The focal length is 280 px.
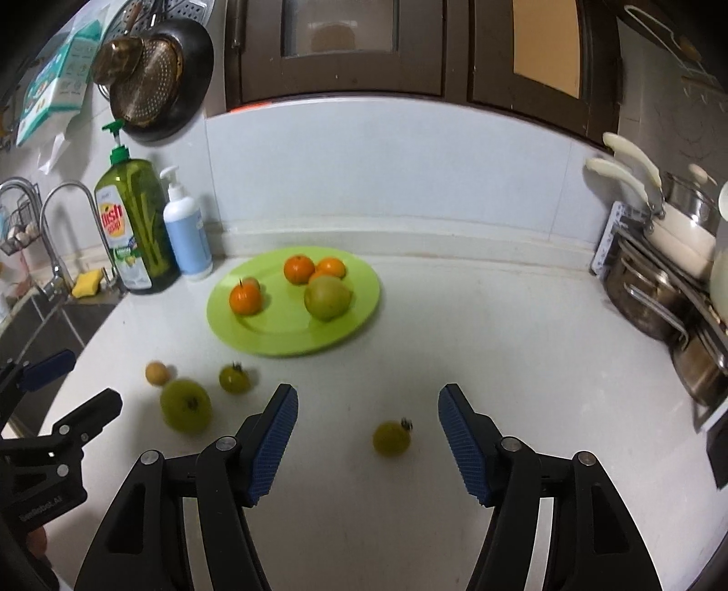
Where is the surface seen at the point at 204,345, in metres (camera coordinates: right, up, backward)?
(-0.193, -0.039, -0.289)

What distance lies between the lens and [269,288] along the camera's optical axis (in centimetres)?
36.7

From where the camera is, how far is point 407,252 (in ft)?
1.462

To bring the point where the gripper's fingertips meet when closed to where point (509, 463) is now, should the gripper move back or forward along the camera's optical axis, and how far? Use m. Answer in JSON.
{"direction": "back", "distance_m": 0.065}

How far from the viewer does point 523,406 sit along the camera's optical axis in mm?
234

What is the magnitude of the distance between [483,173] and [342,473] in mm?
430

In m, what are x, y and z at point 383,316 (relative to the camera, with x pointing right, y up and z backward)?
(0.019, -0.005, -0.334)

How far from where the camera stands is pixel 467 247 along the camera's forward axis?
436 mm

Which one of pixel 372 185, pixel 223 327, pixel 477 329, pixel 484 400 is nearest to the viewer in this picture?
pixel 484 400

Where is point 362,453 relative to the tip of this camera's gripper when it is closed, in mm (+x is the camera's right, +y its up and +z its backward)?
(-5, -76, -76)

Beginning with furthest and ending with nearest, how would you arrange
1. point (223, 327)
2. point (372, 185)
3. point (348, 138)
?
1. point (372, 185)
2. point (348, 138)
3. point (223, 327)

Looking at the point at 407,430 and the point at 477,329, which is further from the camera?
the point at 477,329

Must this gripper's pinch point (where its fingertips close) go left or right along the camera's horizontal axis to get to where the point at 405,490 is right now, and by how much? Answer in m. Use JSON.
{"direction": "right", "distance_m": 0.028}

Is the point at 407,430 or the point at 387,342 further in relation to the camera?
the point at 387,342

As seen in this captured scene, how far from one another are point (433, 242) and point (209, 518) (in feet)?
1.461

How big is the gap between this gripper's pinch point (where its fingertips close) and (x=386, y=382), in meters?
0.136

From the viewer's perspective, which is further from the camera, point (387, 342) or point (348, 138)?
point (348, 138)

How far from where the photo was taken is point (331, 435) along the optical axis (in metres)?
0.216

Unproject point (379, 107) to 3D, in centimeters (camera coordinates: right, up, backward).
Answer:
(1.7, 28.4, -31.2)

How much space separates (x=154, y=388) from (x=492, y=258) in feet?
1.733

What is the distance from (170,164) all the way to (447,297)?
50.3 cm

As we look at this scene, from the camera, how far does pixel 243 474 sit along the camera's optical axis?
6.3cm

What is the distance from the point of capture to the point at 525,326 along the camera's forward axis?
1.061ft

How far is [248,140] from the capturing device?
0.336m

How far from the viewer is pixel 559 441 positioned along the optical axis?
0.654 feet

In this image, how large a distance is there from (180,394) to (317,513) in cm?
14.3

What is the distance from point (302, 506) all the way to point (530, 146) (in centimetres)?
53.0
